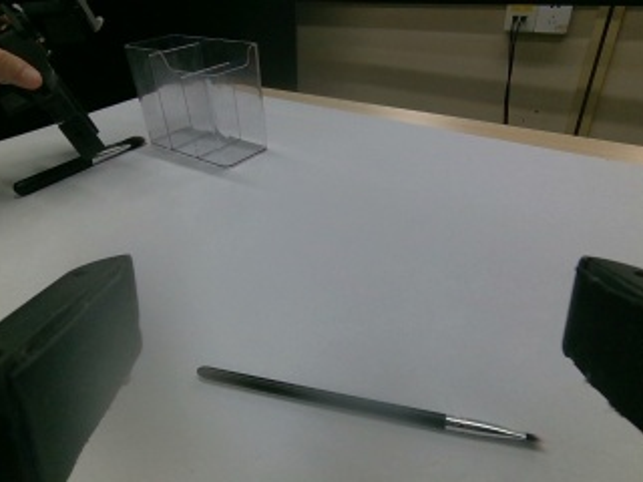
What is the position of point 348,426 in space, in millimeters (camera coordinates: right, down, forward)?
(11, 79, 185)

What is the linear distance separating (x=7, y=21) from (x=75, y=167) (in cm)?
12.8

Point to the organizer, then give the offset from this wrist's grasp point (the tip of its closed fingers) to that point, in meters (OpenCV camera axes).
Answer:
(199, 97), offset (-0.112, -0.131, 0.264)

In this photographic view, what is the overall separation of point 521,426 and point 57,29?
45.1 cm

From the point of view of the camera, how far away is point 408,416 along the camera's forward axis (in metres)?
0.187

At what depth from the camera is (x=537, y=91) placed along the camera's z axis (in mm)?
1366

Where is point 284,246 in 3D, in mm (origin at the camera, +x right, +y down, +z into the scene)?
(-25, 3, 299)

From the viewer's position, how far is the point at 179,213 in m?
0.341

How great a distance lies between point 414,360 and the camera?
21.3 centimetres

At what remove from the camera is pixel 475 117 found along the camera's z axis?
4.939 feet

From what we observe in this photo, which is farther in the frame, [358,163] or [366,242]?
[358,163]

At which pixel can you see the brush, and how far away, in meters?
[75,165], 0.412 meters

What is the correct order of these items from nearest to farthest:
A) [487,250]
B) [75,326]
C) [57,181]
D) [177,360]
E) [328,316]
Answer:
[75,326]
[177,360]
[328,316]
[487,250]
[57,181]

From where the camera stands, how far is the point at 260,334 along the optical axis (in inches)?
9.12

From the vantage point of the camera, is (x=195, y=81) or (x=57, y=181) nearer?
(x=195, y=81)

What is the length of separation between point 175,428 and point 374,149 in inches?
12.45

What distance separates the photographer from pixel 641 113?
1.263 m

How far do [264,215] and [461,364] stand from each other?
0.598ft

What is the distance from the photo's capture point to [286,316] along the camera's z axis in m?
0.242
